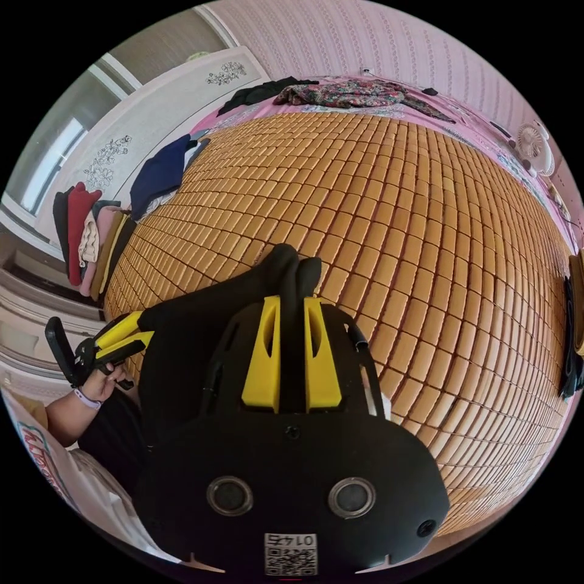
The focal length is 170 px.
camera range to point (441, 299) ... 14 centimeters
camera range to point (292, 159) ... 25 centimeters
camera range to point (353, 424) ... 4 centimeters
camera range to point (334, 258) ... 19 centimeters
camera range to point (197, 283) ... 23 centimeters
